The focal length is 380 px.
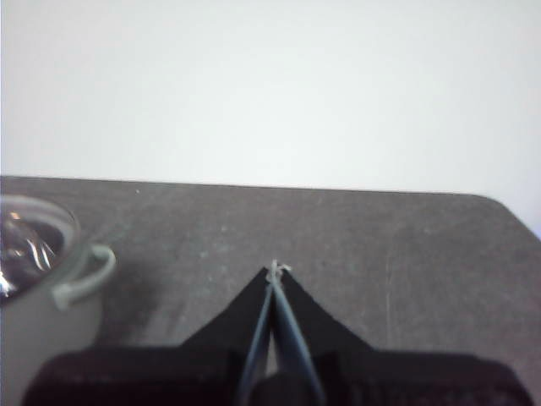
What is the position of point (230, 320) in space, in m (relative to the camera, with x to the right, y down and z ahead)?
(-0.011, 0.028, 0.090)

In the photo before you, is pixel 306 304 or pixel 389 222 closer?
pixel 306 304

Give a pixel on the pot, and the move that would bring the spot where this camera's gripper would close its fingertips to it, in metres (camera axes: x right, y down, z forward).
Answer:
(42, 296), offset (-0.193, 0.052, 0.182)

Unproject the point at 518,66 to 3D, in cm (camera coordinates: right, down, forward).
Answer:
(43.2, -24.3, 68.4)

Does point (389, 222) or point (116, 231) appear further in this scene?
point (389, 222)

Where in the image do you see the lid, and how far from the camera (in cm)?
[30, 241], 42.9 cm

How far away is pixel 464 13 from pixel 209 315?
64.0 centimetres

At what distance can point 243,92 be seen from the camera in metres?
0.74

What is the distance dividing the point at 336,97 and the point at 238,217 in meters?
0.30

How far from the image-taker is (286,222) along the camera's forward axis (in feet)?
2.25

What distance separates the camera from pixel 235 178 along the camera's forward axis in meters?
0.82

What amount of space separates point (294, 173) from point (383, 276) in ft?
1.08

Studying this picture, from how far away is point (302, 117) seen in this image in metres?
0.75

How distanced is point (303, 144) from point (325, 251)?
0.26 meters

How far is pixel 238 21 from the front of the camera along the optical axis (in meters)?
0.68

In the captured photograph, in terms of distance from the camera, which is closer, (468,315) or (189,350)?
(189,350)

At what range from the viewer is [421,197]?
31.50 inches

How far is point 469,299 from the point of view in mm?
507

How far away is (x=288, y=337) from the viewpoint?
0.10 m
